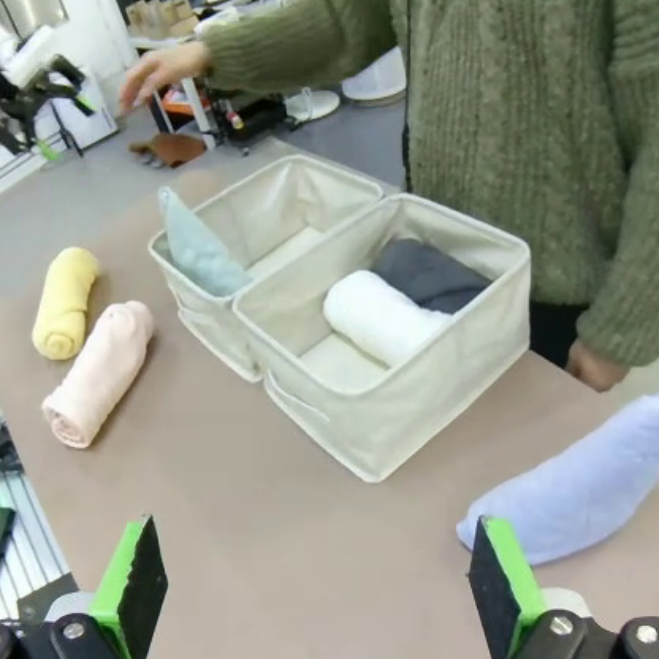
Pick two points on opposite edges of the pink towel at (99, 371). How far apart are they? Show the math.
Physical size ≈ 7.9 cm
Edge pixels: (78, 357), (126, 389)
Size in the image = √((126 - 78)² + (389 - 357)²) = 58 px
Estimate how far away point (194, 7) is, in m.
2.88
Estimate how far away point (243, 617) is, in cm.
55.0
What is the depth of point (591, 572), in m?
0.49
